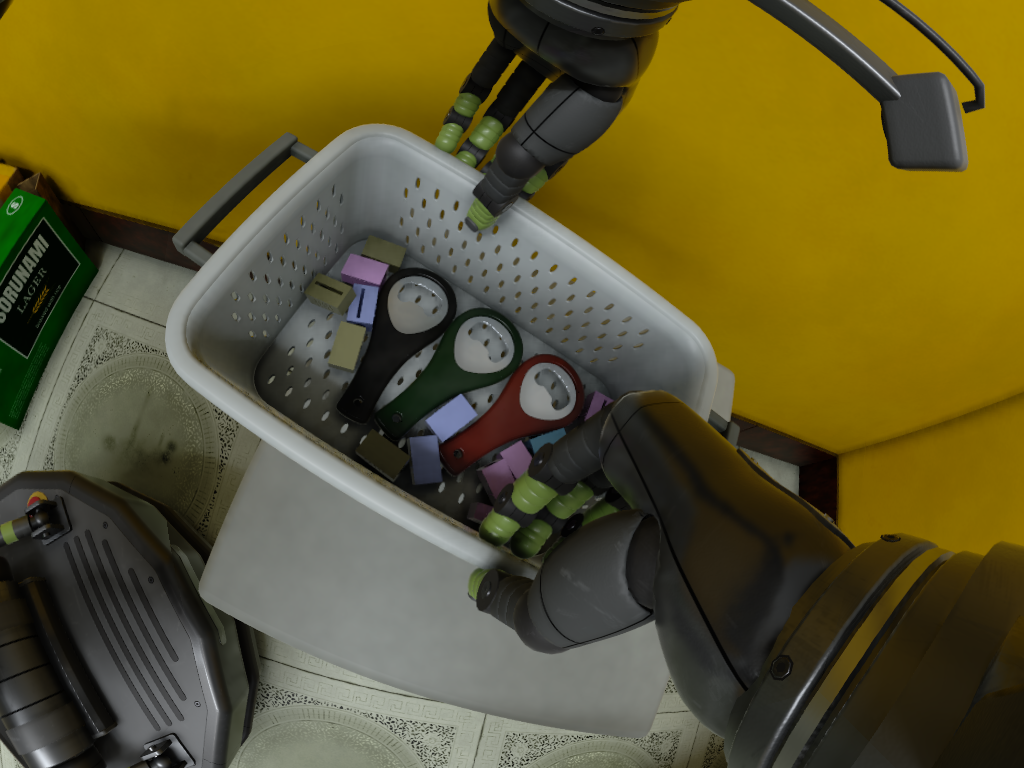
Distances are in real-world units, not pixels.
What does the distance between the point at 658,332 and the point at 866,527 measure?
970 mm

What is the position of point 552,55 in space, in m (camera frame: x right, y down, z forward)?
(0.014, -0.112, 0.125)

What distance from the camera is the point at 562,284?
0.840 feet

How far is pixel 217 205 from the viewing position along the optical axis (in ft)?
0.545

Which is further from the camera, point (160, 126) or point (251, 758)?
point (251, 758)

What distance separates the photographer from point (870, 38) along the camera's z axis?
7.56 inches

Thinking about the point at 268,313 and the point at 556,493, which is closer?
the point at 556,493

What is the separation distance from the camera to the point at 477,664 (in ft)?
0.902

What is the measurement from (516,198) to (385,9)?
255mm

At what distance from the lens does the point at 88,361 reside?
2.016 feet

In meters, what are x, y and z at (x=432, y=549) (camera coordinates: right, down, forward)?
(-0.055, 0.114, 0.294)

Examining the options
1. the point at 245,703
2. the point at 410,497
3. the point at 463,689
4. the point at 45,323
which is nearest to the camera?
the point at 410,497

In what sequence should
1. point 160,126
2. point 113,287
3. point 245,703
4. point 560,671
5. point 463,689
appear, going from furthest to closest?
1. point 113,287
2. point 245,703
3. point 160,126
4. point 560,671
5. point 463,689

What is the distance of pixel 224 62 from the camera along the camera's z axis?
32.2 centimetres

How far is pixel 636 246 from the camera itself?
1.640ft

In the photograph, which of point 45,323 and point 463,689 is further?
point 45,323

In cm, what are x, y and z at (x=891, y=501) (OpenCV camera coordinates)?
(84.8, 26.3, 73.6)

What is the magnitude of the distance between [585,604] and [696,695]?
36 millimetres

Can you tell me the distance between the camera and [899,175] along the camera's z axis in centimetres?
28.7

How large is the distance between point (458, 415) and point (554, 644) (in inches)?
6.36

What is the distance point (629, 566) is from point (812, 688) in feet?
0.165

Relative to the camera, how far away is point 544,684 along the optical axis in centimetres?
28.2

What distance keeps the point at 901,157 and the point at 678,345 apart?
18.3 centimetres
